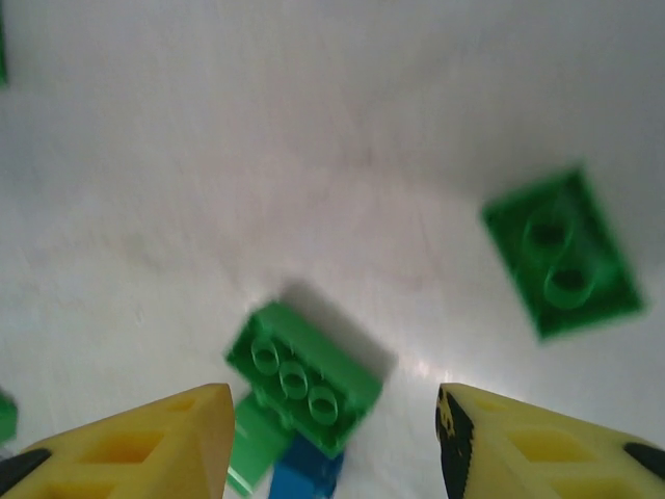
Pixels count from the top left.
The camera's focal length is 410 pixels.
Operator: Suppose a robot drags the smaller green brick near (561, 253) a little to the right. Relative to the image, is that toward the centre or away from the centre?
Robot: away from the centre
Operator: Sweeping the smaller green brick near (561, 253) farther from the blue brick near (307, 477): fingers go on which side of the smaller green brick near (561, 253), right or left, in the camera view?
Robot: left
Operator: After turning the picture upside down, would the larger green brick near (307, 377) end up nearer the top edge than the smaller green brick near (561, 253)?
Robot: yes
